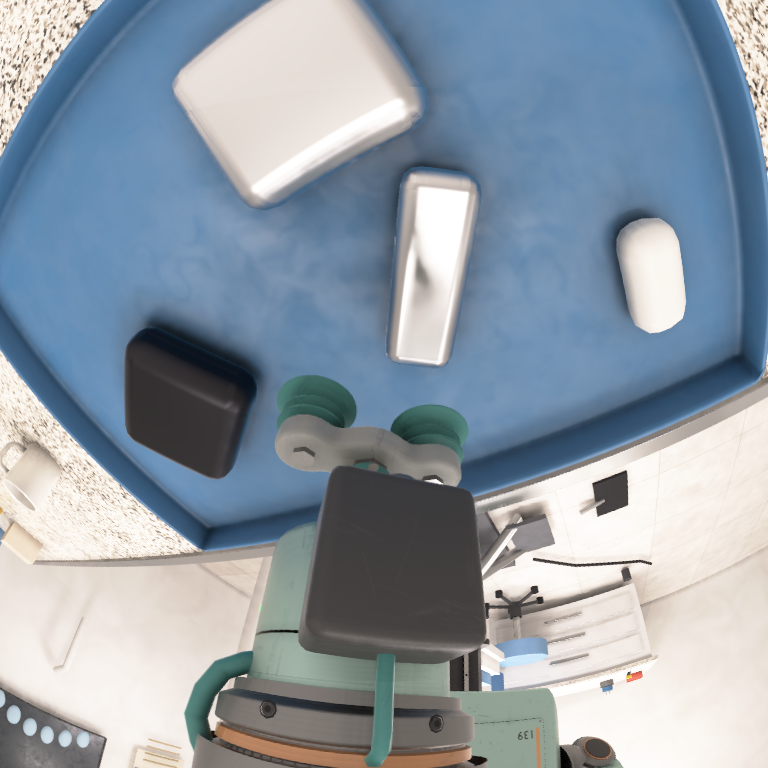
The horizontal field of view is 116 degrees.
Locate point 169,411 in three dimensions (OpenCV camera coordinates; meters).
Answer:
(-0.190, 0.024, 0.298)

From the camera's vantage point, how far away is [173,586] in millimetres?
2380

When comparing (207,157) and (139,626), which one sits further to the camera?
(139,626)

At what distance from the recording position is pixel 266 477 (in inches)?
16.43

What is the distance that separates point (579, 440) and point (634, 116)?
279 millimetres

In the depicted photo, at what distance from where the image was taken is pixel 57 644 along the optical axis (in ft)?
4.371

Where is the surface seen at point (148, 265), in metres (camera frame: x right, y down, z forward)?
(-0.201, -0.101, 0.269)

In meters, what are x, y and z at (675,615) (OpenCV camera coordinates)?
(3.011, 2.391, 2.565)

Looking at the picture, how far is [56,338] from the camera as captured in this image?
322mm

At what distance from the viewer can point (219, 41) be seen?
0.134 metres

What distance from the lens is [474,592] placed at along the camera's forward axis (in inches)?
2.35

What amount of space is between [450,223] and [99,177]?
0.946 ft

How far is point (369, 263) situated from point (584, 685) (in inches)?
140.14

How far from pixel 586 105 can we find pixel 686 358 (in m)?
0.244

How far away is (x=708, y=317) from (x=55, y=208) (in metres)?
0.612

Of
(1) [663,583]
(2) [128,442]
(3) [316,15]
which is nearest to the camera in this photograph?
(3) [316,15]

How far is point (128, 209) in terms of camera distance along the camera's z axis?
0.785 ft

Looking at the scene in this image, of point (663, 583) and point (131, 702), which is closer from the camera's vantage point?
point (131, 702)

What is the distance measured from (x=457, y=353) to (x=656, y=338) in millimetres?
183

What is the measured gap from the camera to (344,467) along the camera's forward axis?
75mm

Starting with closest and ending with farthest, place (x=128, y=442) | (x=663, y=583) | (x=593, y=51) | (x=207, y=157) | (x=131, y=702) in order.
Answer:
(x=593, y=51) → (x=207, y=157) → (x=128, y=442) → (x=131, y=702) → (x=663, y=583)

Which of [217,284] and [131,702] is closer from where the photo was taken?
[217,284]

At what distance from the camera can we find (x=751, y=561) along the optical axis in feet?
7.744
